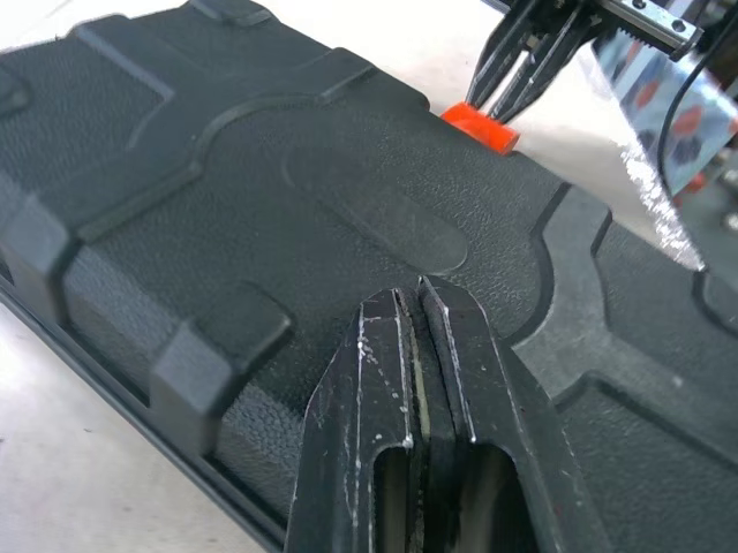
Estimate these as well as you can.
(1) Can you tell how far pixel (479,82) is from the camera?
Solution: 198 millimeters, roughly.
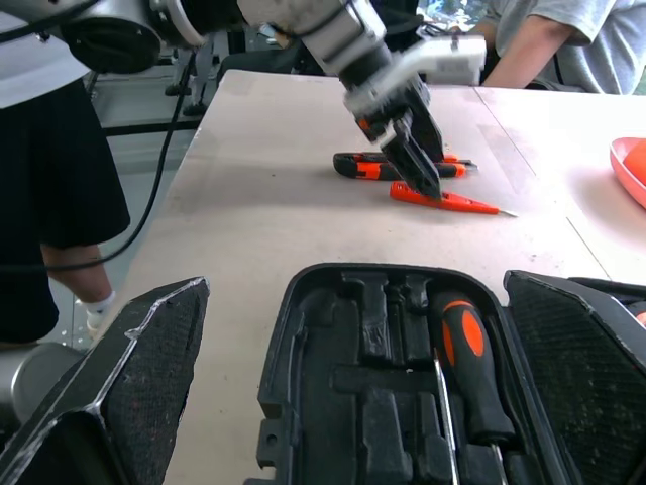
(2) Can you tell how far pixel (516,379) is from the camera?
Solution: 213 millimeters, roughly.
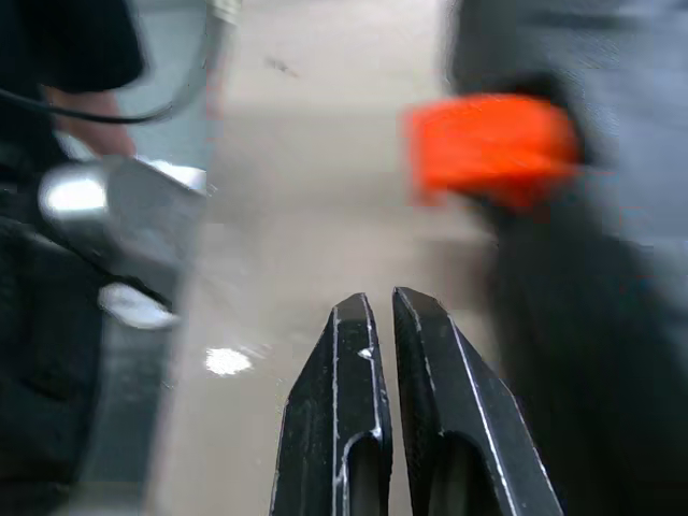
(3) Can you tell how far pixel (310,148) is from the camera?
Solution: 173 millimeters, roughly.
